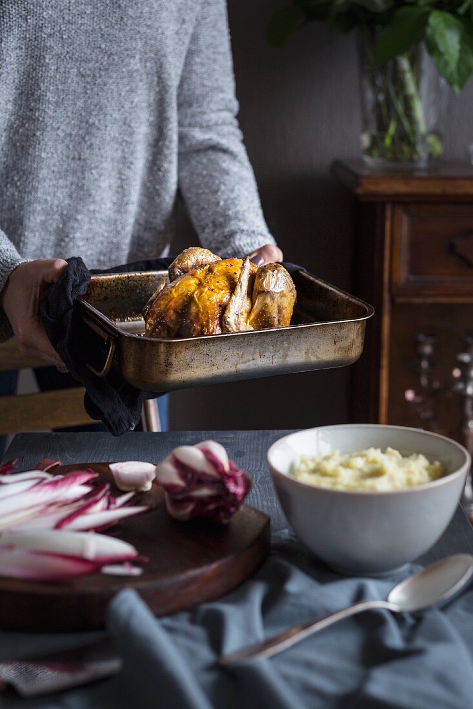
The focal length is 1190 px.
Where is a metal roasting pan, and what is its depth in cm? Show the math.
Position in the image: (217, 354)
Endpoints: (82, 334), (364, 337)
Span in the image = sqrt((364 - 82)**2 + (337 - 334)**2) = 282 px
Actual span ~ 29.1 cm
Depth = focal length * actual span / span in the image = 1190 * 29.1 / 282 = 122.8 cm
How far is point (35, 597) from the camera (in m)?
1.060
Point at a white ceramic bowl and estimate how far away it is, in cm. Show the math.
Position in the image: (362, 512)
Endpoints: (278, 495), (457, 502)
Span in the image = sqrt((457 - 278)**2 + (502 - 495)**2) = 179 px
Actual span ~ 16.8 cm
Depth = focal length * actual span / span in the image = 1190 * 16.8 / 179 = 111.7 cm
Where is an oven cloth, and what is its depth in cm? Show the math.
Position in the image: (76, 344)
Endpoints: (76, 256), (117, 435)
Span in the image = sqrt((117 - 76)**2 + (435 - 256)**2) = 184 px
Actual span ~ 20.4 cm
Depth = focal length * actual span / span in the image = 1190 * 20.4 / 184 = 131.9 cm
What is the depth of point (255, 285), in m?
1.331
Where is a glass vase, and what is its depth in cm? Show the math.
Position in the image: (400, 107)
Endpoints: (379, 29), (410, 168)
Span in the image = sqrt((410 - 379)**2 + (168 - 29)**2) = 142 px
Actual span ~ 26.0 cm
Depth = focal length * actual span / span in the image = 1190 * 26.0 / 142 = 217.9 cm
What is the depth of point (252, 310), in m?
1.321
